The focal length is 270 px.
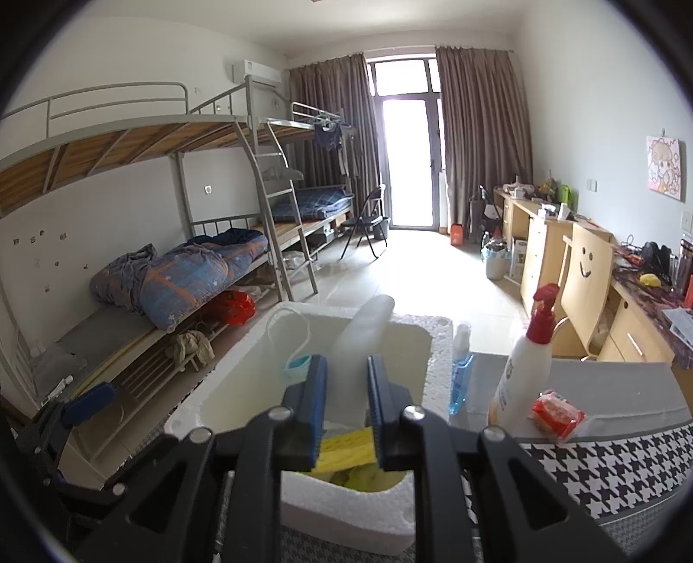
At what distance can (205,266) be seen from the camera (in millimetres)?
1217

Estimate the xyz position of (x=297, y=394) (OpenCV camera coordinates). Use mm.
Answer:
(-18, 36, 90)

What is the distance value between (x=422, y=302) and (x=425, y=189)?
7.005 feet

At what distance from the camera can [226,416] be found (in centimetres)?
17.1

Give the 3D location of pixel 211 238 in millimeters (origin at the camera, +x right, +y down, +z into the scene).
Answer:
(-1133, -476, 1981)

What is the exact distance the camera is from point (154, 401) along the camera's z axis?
1181 mm

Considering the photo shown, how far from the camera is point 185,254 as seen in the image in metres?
1.213

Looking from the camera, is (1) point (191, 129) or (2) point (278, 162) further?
(2) point (278, 162)

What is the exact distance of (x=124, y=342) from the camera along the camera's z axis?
95.3 centimetres

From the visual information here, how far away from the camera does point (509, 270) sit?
214.1cm

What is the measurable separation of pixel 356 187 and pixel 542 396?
3.570 m

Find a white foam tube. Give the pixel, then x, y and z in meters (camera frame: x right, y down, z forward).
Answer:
(362, 338), at (0.007, 0.021, 0.131)

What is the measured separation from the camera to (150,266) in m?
1.097

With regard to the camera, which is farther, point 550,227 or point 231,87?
point 231,87

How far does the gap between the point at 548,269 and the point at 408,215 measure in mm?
2557

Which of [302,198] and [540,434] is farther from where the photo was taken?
[302,198]

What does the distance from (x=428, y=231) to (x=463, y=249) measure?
2.704 ft

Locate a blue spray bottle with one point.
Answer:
(459,373)

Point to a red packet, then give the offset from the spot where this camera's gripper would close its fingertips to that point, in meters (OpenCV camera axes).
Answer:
(557, 414), offset (0.265, 0.114, 0.102)

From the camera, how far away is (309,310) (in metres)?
0.249
